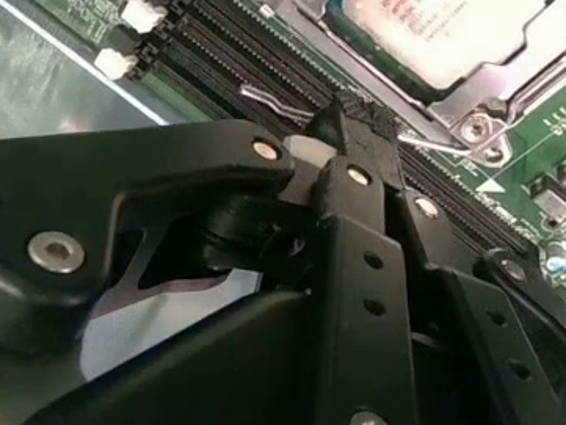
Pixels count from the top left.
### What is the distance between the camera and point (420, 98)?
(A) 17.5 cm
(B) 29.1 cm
A

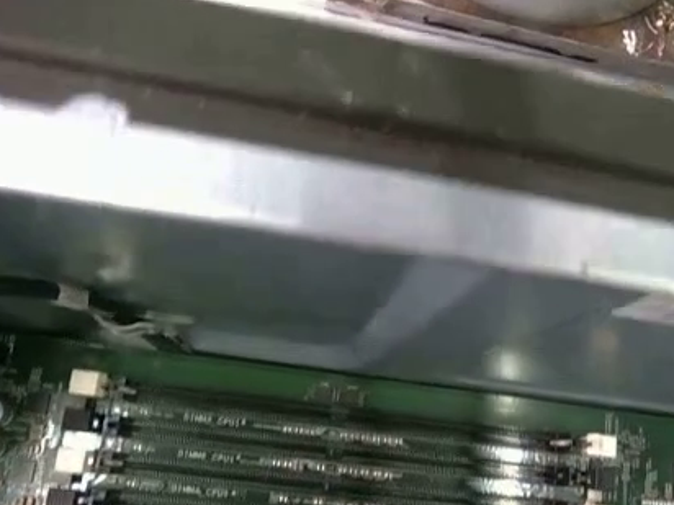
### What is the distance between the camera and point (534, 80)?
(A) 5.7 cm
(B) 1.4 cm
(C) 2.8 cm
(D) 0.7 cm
A

